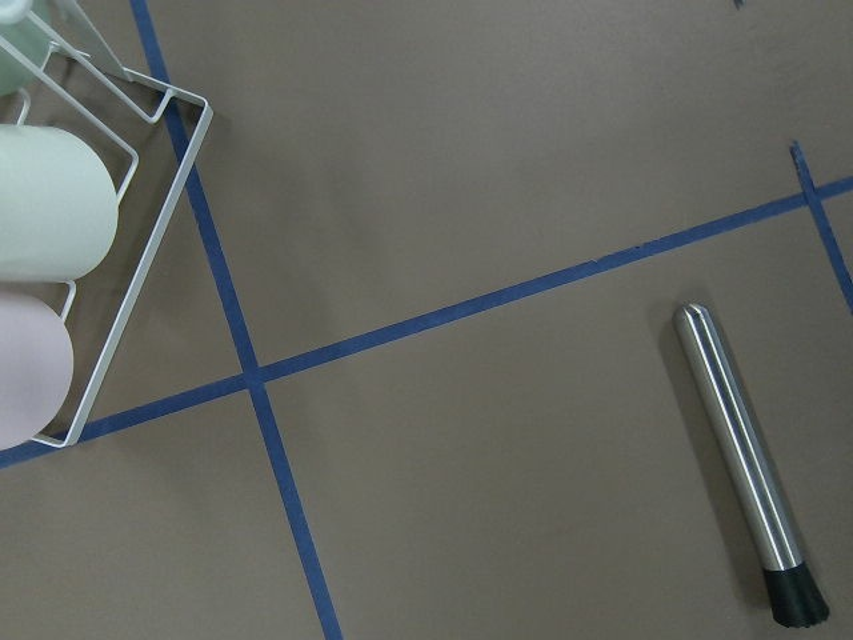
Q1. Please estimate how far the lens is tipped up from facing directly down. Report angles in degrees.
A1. 8 deg

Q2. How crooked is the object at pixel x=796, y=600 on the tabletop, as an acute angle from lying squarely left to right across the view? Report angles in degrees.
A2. 73 deg

